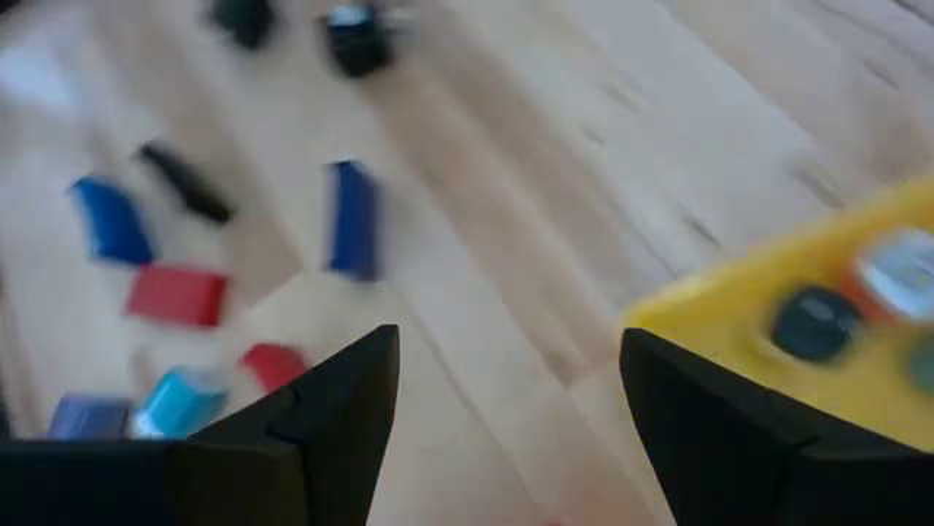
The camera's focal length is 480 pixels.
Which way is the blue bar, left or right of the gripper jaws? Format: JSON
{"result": "left"}

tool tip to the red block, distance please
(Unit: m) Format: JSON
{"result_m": 0.265}

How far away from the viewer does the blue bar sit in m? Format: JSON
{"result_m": 0.254}

